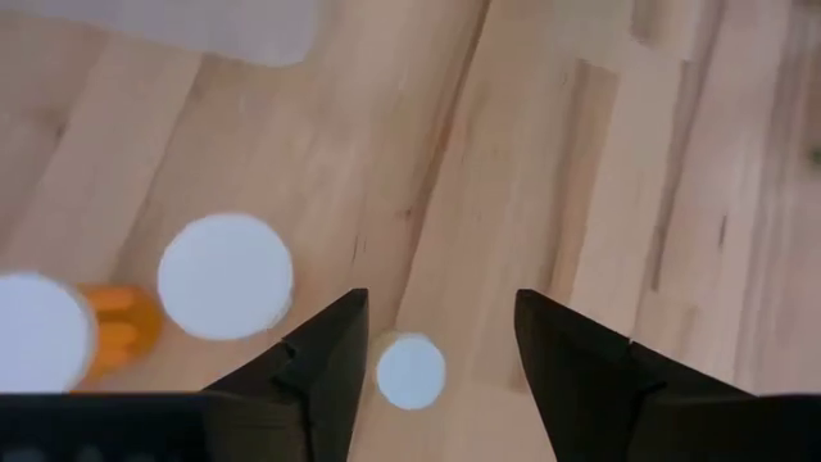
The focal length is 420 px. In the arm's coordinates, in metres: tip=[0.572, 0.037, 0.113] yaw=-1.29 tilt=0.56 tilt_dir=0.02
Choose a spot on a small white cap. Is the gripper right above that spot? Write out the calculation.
Small white cap: at (411, 372)
Where the gripper would land: (394, 308)
Offset right in the picture ≈ -0.002 m
Offset up in the picture ≈ -0.023 m
Picture right, in the arm's axes = (cos(yaw), sin(yaw)) = (cos(-1.29), sin(-1.29)) = (0.277, -0.961)
Picture up, in the arm's axes = (-sin(yaw), cos(yaw)) = (0.961, 0.277)
Move = offset right × picture right + offset up × picture up = -0.002 × (0.277, -0.961) + (-0.023) × (0.961, 0.277) = (-0.023, -0.004) m
Goal = tip + move = (0.572, 0.037) + (-0.023, -0.004) = (0.549, 0.033) m
Length of the move = √((-0.023)² + (-0.004)²) = 0.023 m
Lined up (within 0.02 m)? 0.023 ≥ 0.02, so no
